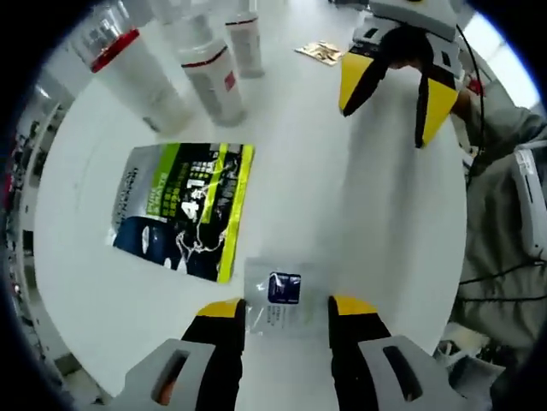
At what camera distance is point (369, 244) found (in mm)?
143

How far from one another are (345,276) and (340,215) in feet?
0.168

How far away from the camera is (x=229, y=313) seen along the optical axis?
82 millimetres

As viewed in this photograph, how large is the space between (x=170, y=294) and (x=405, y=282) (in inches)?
8.81

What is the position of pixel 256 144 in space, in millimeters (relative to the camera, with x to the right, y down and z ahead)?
(-23, -65, 154)

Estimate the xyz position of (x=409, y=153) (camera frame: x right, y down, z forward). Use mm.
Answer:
(143, -70, 157)

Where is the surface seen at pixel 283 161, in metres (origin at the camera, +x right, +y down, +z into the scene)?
(0.001, -0.047, 0.152)

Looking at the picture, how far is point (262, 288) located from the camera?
119 millimetres

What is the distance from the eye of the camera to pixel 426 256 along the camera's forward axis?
14.2 cm

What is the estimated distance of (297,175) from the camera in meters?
0.150

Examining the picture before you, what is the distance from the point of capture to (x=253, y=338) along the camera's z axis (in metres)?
0.130

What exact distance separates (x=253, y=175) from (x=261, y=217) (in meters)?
0.036

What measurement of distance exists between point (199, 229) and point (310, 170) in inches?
4.17

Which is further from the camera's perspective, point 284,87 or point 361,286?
point 284,87

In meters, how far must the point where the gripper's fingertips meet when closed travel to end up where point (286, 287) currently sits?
0.009

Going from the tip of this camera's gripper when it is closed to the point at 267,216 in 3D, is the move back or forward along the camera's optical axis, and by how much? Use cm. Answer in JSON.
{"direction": "forward", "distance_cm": 2.1}

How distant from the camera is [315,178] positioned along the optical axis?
15.0cm

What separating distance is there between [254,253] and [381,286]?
11.7 cm

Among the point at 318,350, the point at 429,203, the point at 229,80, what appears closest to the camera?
the point at 229,80

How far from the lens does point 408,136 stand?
0.160 m

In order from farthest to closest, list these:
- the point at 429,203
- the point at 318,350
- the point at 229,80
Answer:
the point at 429,203
the point at 318,350
the point at 229,80

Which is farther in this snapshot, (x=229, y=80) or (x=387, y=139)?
(x=387, y=139)

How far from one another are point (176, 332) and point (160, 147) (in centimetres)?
19.0

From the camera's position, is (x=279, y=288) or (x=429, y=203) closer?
(x=279, y=288)

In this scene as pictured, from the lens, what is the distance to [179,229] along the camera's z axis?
0.456 feet

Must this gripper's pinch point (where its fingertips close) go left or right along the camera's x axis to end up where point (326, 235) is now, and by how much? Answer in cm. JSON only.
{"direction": "right", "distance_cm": 3.8}

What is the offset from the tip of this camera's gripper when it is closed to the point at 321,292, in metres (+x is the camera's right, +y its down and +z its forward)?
(0.035, 0.011, 0.011)
